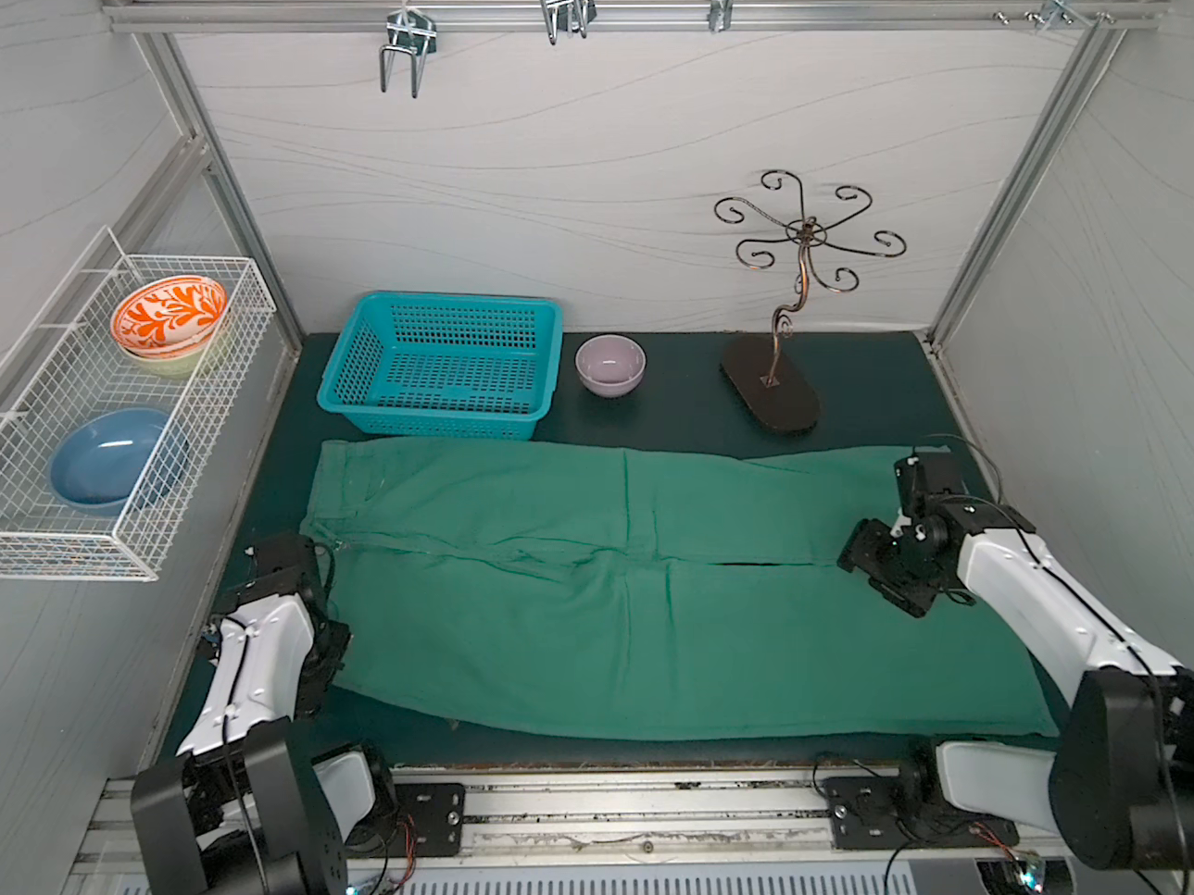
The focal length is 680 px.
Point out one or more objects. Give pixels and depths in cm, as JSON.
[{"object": "green long pants", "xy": [516, 589], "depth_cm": 91.7}, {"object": "small pink bowl", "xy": [605, 364], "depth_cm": 114.5}, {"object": "dark metal jewelry stand", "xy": [756, 366], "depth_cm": 115.2}, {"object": "aluminium base rail", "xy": [487, 821], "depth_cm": 76.0}, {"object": "teal plastic basket", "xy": [403, 364], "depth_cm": 119.1}]
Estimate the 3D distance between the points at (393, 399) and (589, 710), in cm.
59.1
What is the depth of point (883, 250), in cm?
89.0
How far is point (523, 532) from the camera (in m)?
0.971
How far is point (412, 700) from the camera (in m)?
0.825
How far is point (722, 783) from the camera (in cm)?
78.4
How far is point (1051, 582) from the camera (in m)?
0.534
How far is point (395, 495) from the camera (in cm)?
100.9
